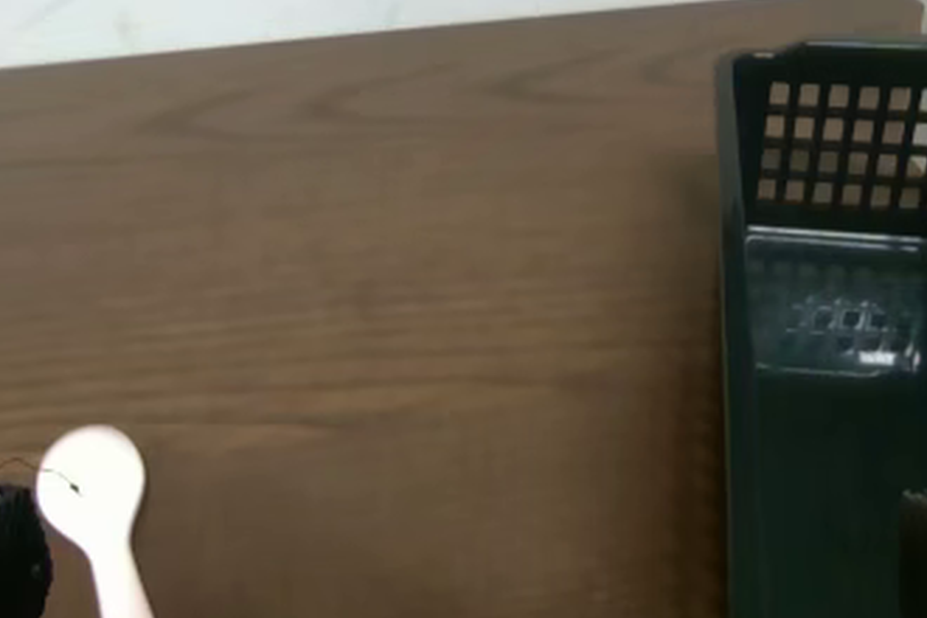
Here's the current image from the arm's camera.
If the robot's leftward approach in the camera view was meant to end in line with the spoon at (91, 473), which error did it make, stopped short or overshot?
Stopped short.
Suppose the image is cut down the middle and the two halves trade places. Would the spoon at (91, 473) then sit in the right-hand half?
Yes.
